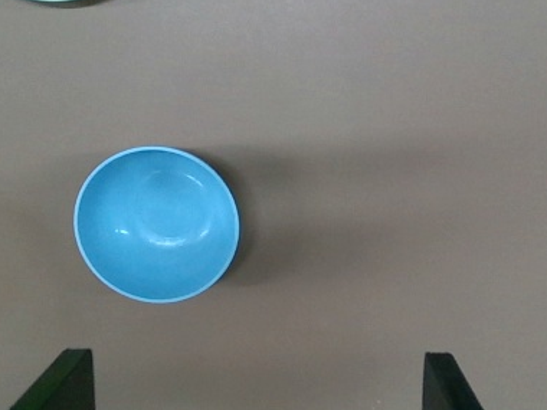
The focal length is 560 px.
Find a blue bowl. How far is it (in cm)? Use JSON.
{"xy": [156, 215], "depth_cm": 49.7}
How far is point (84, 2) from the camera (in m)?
0.47
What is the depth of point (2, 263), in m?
0.52
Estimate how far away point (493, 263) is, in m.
0.53
